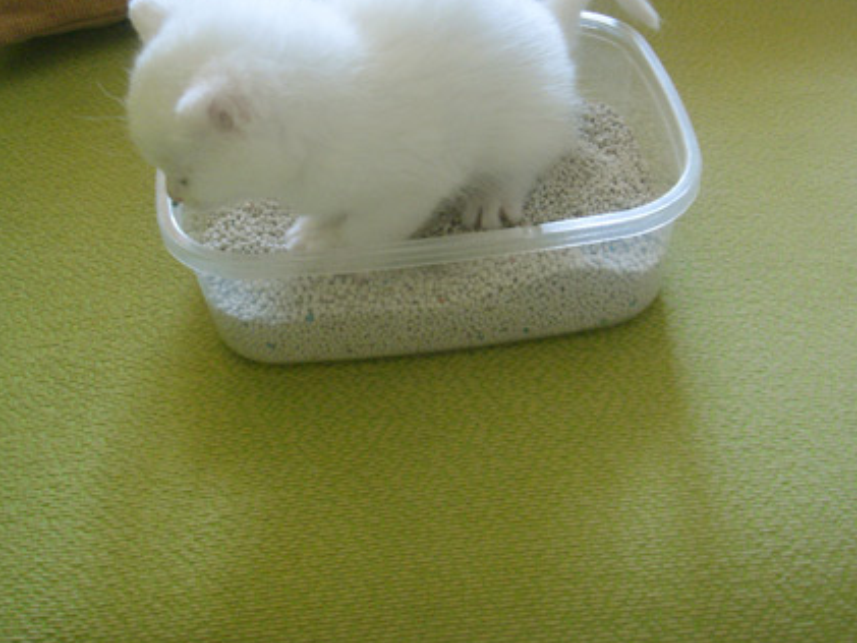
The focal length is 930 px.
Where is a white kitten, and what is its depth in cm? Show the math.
Location: (367, 86)
Opposite edges: (131, 110), (656, 25)
Apparent size = sqrt((656 - 131)**2 + (110 - 25)**2) = 532 px
Physical size ~ 18.8 cm
Depth = focal length * physical size / apparent size = 930 * 18.8 / 532 = 32.9 cm
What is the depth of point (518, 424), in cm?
33.9
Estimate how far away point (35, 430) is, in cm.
34.9
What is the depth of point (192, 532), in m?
0.318
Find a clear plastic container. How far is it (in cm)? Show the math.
Location: (471, 263)
Opposite edges: (226, 340), (699, 165)
Apparent size = sqrt((699 - 226)**2 + (340 - 165)**2) = 504 px
Physical size ~ 19.0 cm
Depth = focal length * physical size / apparent size = 930 * 19.0 / 504 = 35.1 cm
